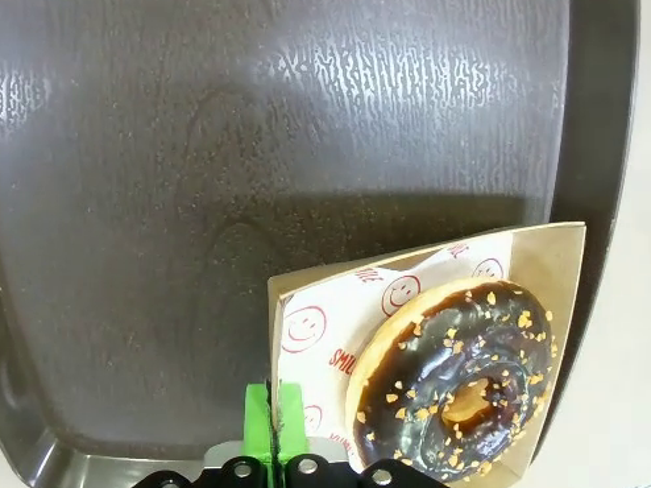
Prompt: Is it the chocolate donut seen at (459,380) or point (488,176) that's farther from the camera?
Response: Point (488,176)

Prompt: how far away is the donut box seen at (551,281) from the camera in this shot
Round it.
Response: About 7in

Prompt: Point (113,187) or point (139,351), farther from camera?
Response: Point (139,351)

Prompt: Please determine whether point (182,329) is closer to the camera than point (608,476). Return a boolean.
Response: True

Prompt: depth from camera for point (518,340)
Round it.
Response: About 6in

